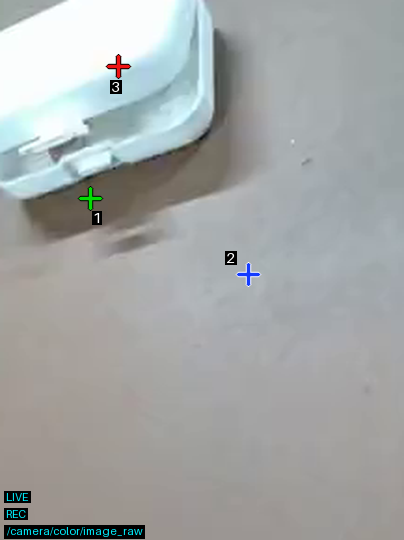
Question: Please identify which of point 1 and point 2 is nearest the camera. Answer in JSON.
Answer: {"estimate": "point 2"}

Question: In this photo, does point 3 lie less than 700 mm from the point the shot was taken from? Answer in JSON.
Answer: {"estimate": true}

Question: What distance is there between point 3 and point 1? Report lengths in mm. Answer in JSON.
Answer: {"estimate_mm": 64}

